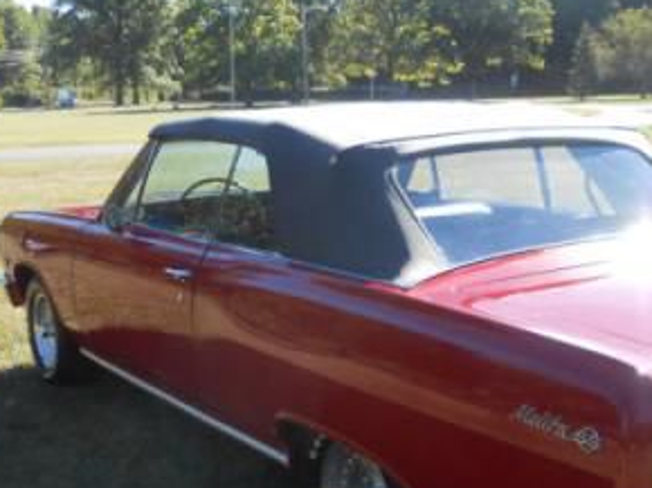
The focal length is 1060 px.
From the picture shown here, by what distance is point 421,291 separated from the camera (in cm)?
304

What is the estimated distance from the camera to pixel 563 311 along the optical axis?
2.77 meters

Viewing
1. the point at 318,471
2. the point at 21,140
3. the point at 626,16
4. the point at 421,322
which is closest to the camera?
the point at 421,322

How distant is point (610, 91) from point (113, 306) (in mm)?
77194

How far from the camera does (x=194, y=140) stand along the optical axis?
176 inches

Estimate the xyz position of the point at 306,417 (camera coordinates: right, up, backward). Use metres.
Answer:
(-0.06, -0.54, -3.31)

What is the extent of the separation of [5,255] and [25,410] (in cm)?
109

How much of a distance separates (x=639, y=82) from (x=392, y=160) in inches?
2995

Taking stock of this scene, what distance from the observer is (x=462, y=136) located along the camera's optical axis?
3683 millimetres

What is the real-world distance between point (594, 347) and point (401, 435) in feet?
2.19

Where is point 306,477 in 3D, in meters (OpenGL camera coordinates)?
(-0.06, -0.77, -3.44)

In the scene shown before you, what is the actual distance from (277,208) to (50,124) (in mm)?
48566

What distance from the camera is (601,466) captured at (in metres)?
2.33

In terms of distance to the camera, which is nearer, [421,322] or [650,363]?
[650,363]

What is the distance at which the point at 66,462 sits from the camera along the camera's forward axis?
4.64 meters

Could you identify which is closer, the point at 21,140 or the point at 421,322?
the point at 421,322

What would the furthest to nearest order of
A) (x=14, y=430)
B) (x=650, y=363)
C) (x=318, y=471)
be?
(x=14, y=430), (x=318, y=471), (x=650, y=363)

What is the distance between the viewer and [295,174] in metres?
3.60

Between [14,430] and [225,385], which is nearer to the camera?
[225,385]

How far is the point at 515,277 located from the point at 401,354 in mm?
479

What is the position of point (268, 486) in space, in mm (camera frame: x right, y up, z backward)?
(-234, -988, -4261)

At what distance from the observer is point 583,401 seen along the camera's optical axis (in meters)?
2.38

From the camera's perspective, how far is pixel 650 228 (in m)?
3.70
